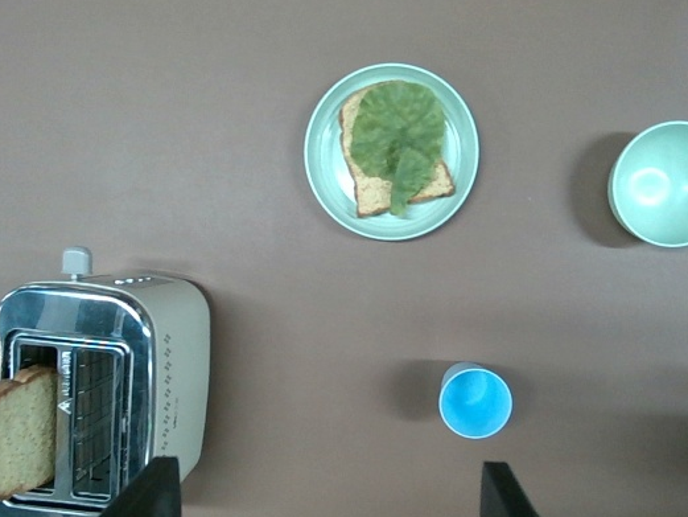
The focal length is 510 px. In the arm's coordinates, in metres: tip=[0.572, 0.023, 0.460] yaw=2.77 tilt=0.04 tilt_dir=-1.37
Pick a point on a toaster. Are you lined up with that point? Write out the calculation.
Toaster: at (102, 388)
Spot straight below the gripper: (365, 326)
Error right in the image ≈ -0.264 m
Error up in the image ≈ -0.045 m
Image right, in the arm's axes = (cos(yaw), sin(yaw)) = (cos(2.77), sin(2.77)) = (-0.932, 0.363)
Image up, in the arm's axes = (-sin(yaw), cos(yaw)) = (-0.363, -0.932)
Move = error right × image right + error up × image up = -0.264 × (-0.932, 0.363) + (-0.045) × (-0.363, -0.932) = (0.262, -0.054) m
Goal = tip + move = (0.572, 0.023) + (0.262, -0.054) = (0.834, -0.031) m
Length of the move = √(0.262² + (-0.054)²) = 0.268 m
Lined up (within 0.02 m)? 0.268 ≥ 0.02, so no
